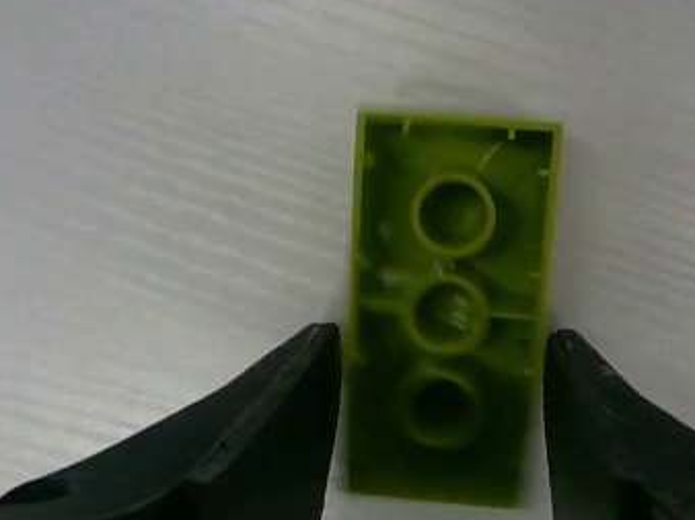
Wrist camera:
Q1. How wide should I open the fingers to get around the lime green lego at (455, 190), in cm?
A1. It's about 3.1cm across.

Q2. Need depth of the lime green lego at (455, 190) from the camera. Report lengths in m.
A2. The lime green lego at (455, 190) sits about 0.127m away.

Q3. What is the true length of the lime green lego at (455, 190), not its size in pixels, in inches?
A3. Around 2.5in long.

